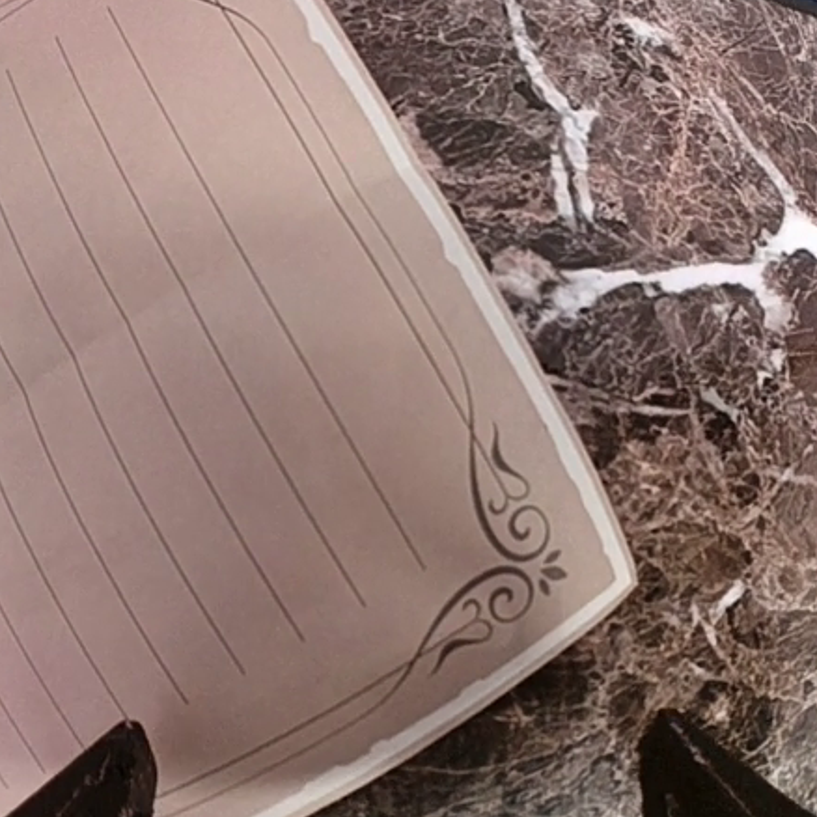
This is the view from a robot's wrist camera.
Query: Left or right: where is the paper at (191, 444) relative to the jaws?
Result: Going by the photo, left.
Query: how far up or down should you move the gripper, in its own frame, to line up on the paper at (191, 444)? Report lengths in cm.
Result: Shift 3.8cm up.
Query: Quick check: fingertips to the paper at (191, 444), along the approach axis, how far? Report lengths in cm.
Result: That'd be 3.6cm.
